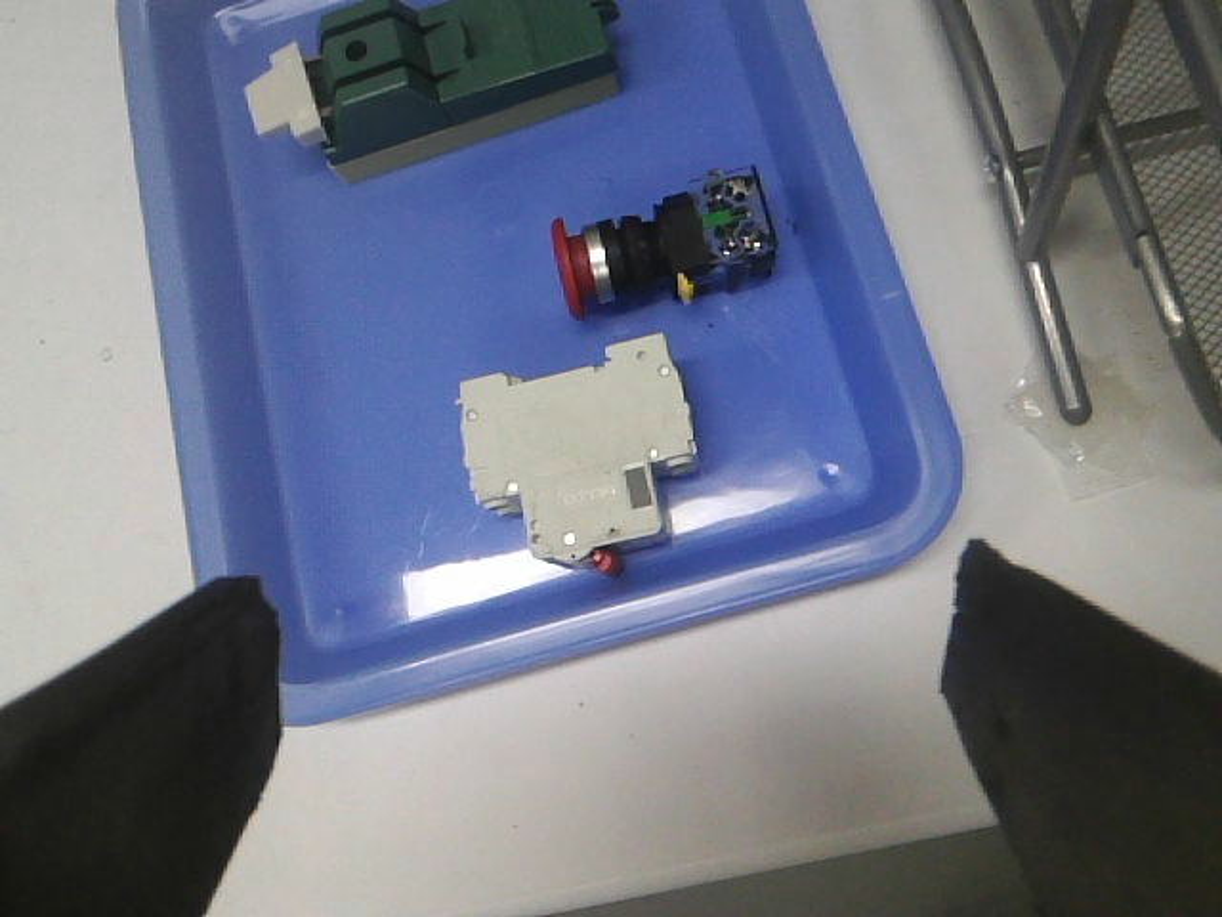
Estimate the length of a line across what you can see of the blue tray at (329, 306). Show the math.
Physical size ≈ 26.2 cm
Opposite edges: (168, 368), (894, 264)
Size in the image = √((894 - 168)² + (368 - 264)²) = 733 px
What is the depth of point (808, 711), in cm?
31.7
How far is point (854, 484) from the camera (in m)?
0.33
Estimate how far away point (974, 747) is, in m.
0.10
